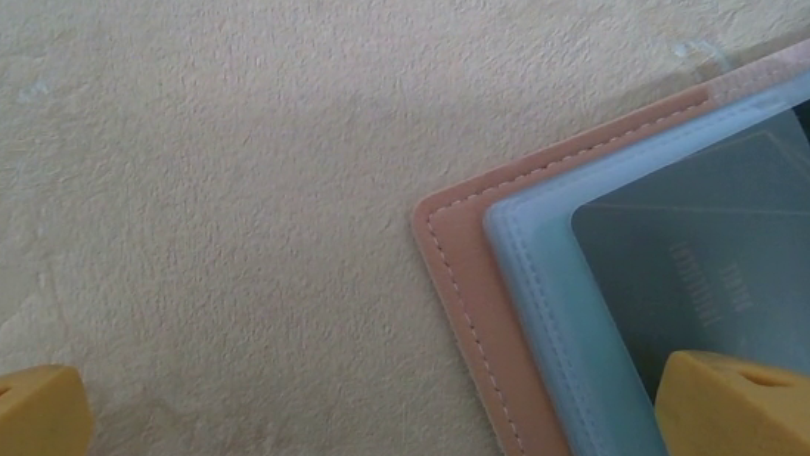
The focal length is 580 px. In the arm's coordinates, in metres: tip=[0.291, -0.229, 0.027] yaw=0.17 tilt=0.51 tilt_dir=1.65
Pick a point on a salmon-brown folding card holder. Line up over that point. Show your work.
Salmon-brown folding card holder: at (464, 295)
Where the gripper would land: (363, 364)
Error right in the picture ≈ 0.018 m
Error up in the picture ≈ 0.012 m
Picture right, in the arm's axes = (cos(yaw), sin(yaw)) = (cos(0.17), sin(0.17)) = (0.986, 0.169)
Picture up, in the arm's axes = (-sin(yaw), cos(yaw)) = (-0.169, 0.986)
Move = error right · picture right + error up · picture up = 0.018 · (0.986, 0.169) + 0.012 · (-0.169, 0.986) = (0.016, 0.015) m
Target = tip + move = (0.291, -0.229) + (0.016, 0.015) = (0.307, -0.214) m
Distance to move = √(0.016² + 0.015²) = 0.022 m
Lined up to begin with (within 0.02 m)? 0.022 ≥ 0.02, so no
